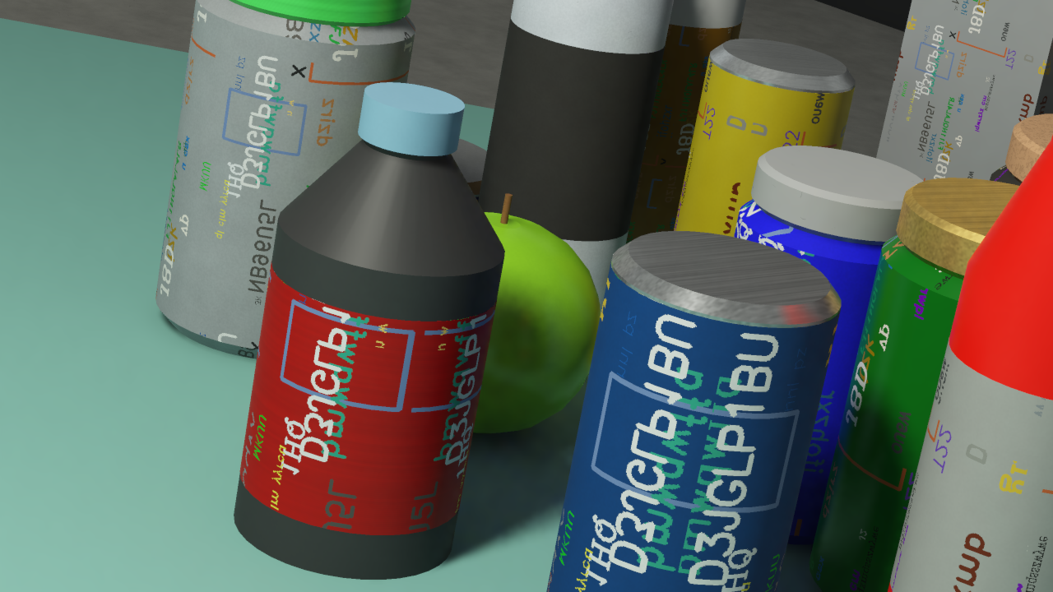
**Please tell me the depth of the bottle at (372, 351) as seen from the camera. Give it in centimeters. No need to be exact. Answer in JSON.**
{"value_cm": 77}

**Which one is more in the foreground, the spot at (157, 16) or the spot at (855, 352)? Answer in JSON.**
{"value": "spot at (855, 352)"}

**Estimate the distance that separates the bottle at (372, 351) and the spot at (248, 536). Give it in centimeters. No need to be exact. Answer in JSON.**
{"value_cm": 8}

